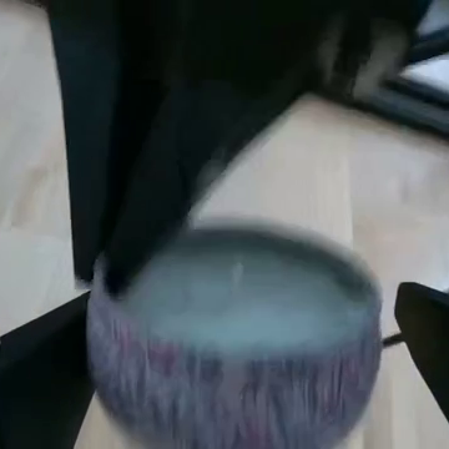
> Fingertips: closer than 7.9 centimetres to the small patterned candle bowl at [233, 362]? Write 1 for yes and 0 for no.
1
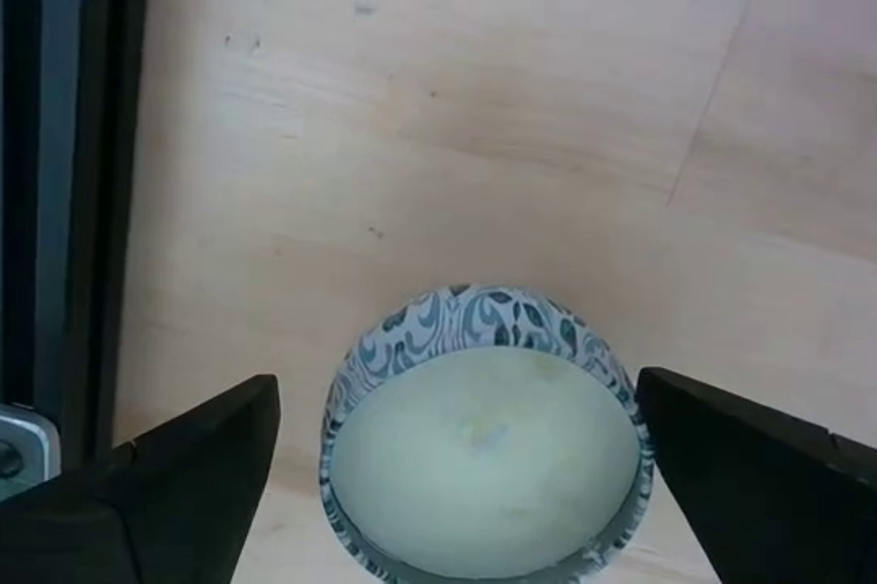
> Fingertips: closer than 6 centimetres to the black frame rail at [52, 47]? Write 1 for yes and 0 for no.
0
